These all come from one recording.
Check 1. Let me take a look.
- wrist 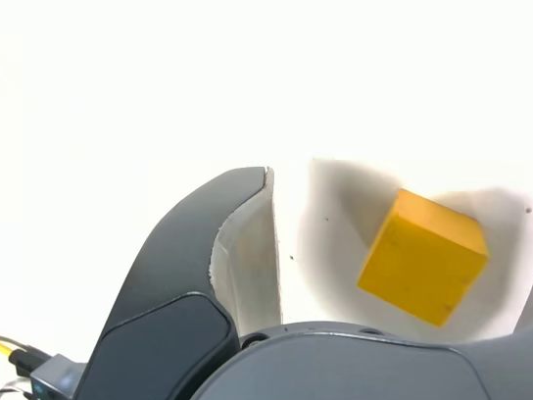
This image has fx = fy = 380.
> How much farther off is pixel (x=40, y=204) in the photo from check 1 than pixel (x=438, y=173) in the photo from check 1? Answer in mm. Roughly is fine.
Just about 124 millimetres.
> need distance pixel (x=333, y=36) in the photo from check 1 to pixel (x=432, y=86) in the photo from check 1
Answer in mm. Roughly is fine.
That's roughly 50 millimetres.
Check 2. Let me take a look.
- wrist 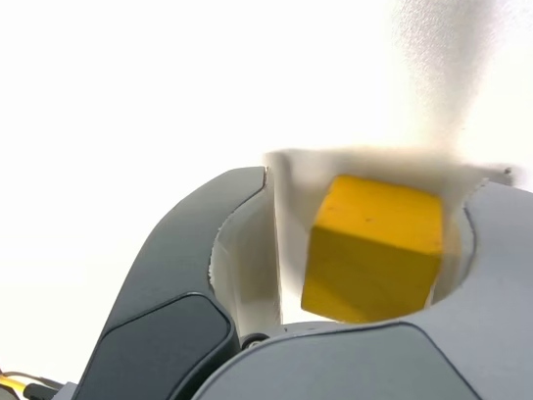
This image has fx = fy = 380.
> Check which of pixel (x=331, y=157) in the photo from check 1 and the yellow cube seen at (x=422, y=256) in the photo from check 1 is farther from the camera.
Pixel (x=331, y=157) in the photo from check 1 is farther.
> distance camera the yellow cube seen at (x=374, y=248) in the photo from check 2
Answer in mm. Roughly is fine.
Approximately 109 millimetres.
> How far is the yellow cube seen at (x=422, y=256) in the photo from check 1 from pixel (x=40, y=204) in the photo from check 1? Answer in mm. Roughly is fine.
Straight line: 284 millimetres.
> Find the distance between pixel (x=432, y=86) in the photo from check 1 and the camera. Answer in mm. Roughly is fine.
About 167 millimetres from the camera.
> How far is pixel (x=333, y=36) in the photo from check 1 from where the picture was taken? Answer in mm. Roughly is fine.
Approximately 178 millimetres.
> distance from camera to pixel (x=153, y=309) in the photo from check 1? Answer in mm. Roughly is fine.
72 millimetres or so.
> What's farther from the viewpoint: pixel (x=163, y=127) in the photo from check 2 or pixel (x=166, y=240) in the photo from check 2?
pixel (x=163, y=127) in the photo from check 2
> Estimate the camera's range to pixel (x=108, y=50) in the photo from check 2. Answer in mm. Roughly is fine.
161 millimetres.
